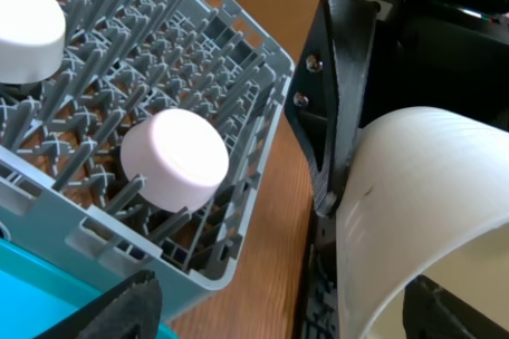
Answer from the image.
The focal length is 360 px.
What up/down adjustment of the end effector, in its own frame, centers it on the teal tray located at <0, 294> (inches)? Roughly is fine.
down by 6 in
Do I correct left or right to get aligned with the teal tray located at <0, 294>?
left
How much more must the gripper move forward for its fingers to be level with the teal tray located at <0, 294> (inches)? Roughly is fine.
around 5 in
